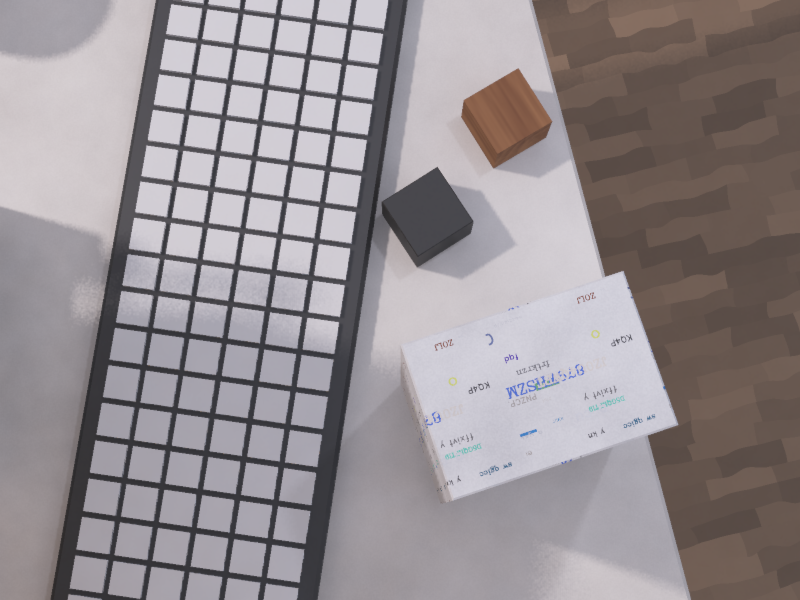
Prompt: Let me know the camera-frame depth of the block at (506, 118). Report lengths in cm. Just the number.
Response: 74.6

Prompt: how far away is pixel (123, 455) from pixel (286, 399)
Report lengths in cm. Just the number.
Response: 8.5

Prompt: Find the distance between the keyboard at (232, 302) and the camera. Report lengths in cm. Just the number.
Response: 75.1

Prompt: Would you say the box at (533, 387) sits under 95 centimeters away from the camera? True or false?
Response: True

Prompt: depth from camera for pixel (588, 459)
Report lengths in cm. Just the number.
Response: 75.4

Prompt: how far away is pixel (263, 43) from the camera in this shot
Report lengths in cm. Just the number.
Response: 76.7

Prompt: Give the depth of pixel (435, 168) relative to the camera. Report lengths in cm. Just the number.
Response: 74.1

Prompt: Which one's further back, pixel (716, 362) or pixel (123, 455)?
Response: pixel (716, 362)

